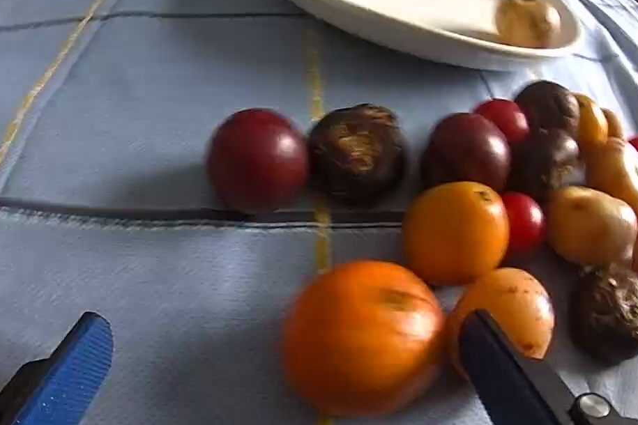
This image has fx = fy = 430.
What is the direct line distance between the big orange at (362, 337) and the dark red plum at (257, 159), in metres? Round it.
0.07 m

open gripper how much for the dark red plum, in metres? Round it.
0.04 m

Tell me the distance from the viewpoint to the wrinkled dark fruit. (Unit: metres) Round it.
0.16 m

